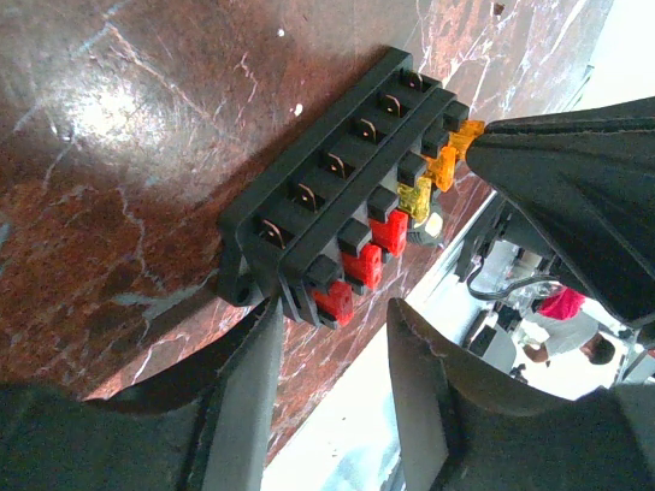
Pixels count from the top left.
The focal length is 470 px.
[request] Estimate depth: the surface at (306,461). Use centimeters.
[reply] Somewhere near 31.9 centimeters.
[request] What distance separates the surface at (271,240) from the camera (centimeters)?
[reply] Somewhere near 13.2 centimeters.
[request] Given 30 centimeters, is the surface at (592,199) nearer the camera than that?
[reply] yes
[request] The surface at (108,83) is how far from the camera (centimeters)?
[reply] The camera is 8.7 centimeters from the surface at (108,83).
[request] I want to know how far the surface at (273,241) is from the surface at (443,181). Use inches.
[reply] Roughly 2.7 inches.
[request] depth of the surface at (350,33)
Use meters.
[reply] Estimated at 0.142 meters.
